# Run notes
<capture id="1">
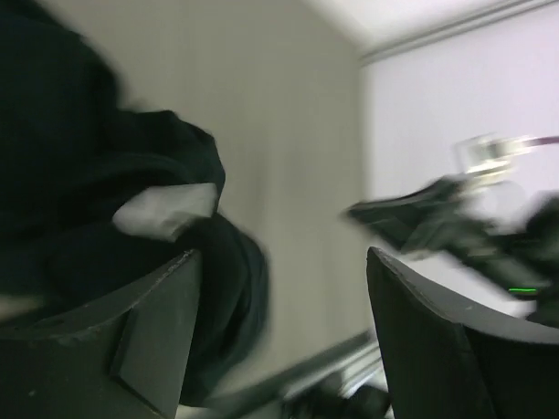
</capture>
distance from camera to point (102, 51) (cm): 40.3
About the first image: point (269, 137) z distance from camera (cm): 61.9
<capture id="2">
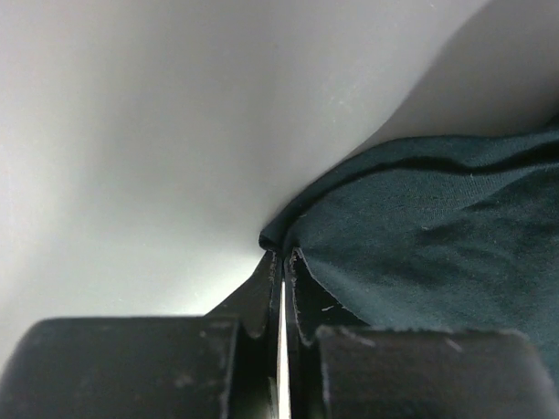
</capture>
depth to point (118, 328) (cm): 3.4
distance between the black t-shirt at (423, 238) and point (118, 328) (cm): 12.8
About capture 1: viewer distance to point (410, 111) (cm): 88.4
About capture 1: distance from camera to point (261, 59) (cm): 62.2
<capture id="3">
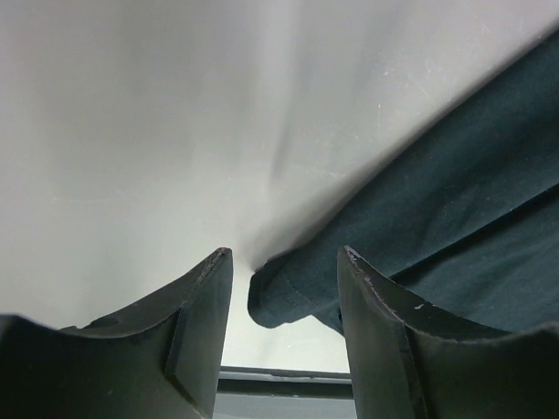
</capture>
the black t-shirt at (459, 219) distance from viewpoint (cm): 18.1
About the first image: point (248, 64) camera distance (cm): 59.4
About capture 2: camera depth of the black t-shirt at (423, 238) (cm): 14.0
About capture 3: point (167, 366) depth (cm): 7.1
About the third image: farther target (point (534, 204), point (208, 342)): point (534, 204)
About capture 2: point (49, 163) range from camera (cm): 11.6
